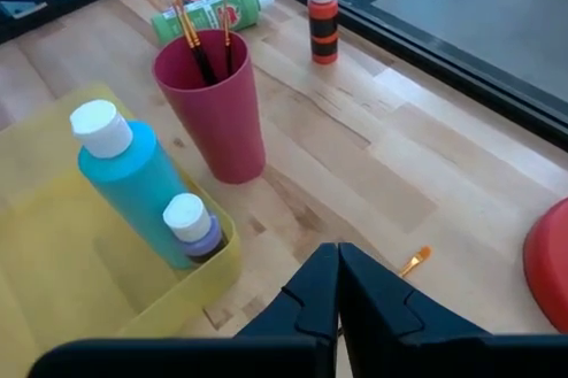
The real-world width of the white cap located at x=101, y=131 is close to 1.0 inches.
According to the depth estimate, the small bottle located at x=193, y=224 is 9.5 inches from the camera.
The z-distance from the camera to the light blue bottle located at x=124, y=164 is 8.6 inches.
